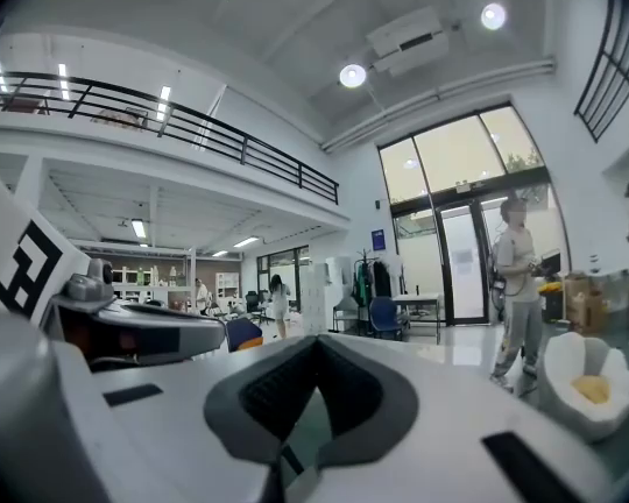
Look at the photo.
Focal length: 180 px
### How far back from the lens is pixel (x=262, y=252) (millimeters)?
6030 mm

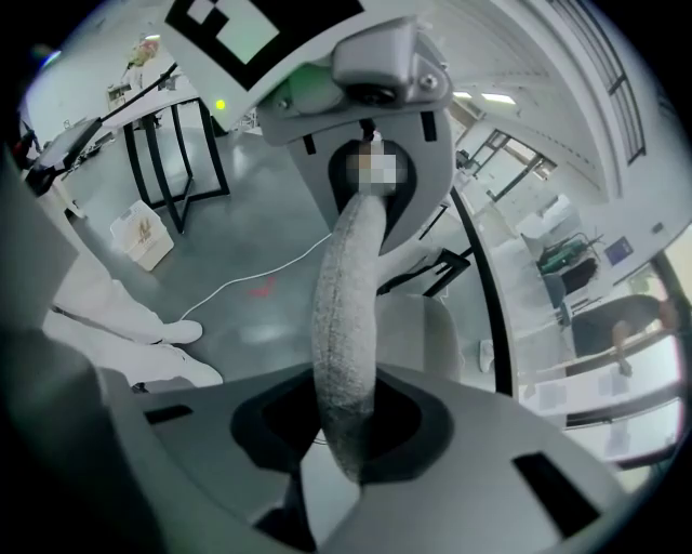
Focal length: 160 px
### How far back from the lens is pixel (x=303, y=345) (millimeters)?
761 mm

